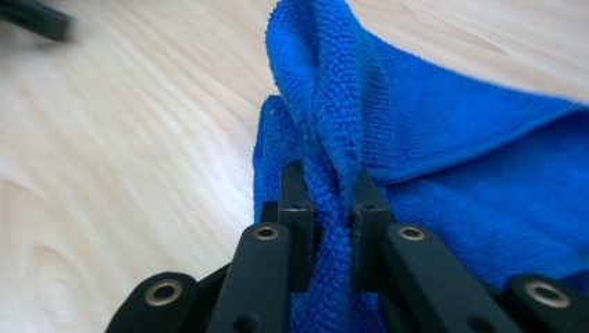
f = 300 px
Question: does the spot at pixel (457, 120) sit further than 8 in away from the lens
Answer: no

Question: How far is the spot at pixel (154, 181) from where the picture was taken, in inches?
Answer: about 6.3 in

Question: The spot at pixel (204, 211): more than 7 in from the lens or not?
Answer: no

